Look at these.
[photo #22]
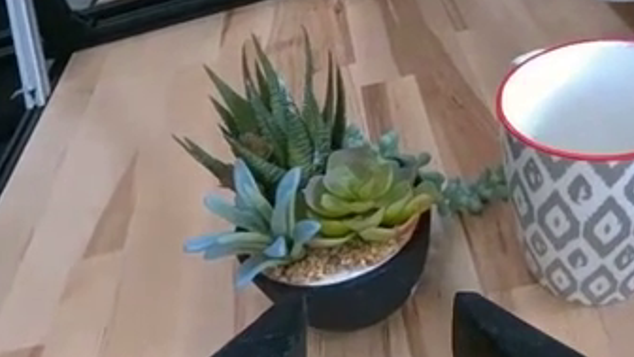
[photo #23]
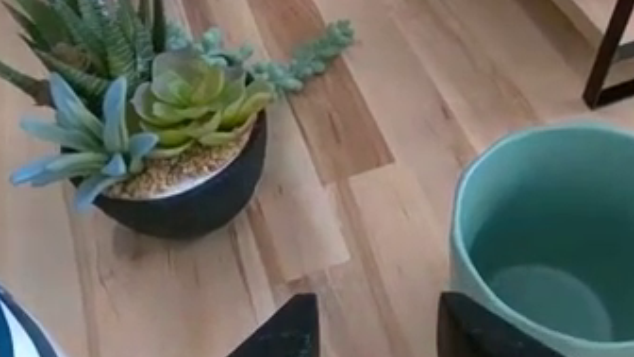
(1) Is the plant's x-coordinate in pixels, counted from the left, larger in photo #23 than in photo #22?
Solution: No.
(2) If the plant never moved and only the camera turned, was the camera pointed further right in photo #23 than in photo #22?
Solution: Yes.
